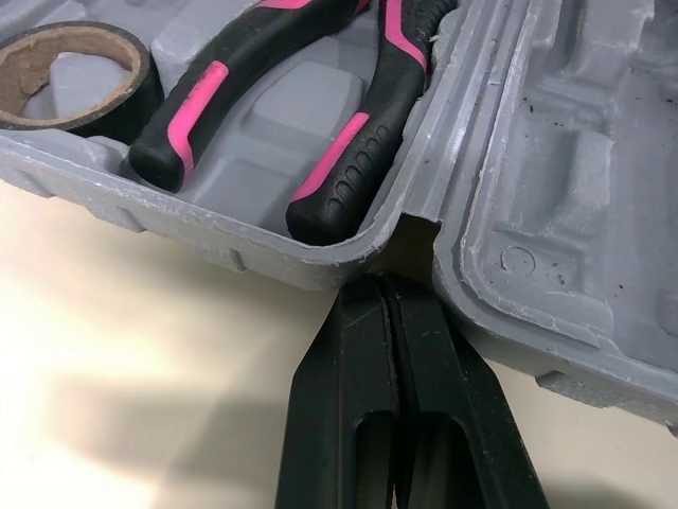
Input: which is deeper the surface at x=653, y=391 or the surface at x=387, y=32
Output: The surface at x=387, y=32 sits farther back.
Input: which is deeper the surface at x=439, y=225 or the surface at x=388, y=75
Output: The surface at x=388, y=75 sits farther back.
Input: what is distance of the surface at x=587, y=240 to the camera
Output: 9.7 cm from the camera.
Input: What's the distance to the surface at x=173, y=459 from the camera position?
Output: The surface at x=173, y=459 sits about 8.6 cm away.
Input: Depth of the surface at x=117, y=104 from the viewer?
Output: I'd say 9.5 cm.
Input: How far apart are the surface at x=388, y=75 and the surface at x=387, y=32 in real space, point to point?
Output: Approximately 1.9 cm.
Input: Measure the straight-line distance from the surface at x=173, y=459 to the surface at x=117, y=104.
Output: I get 7.9 cm.
